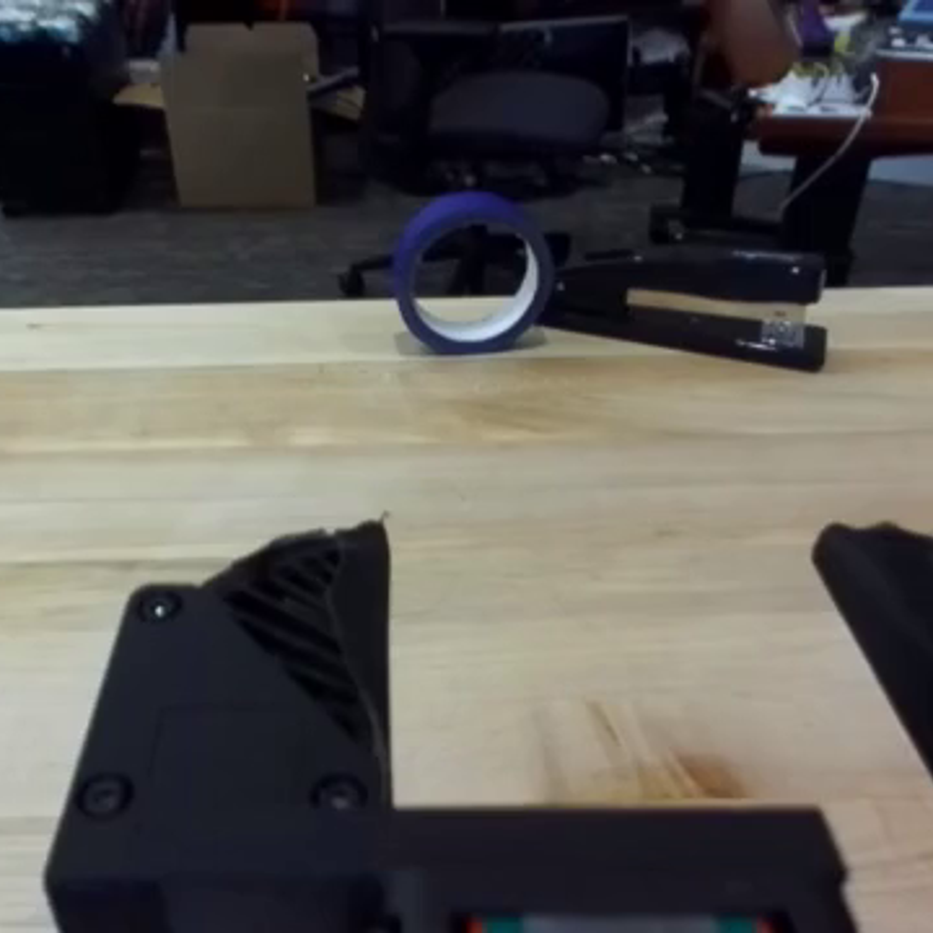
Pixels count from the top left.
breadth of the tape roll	96 millimetres
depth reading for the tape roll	546 millimetres
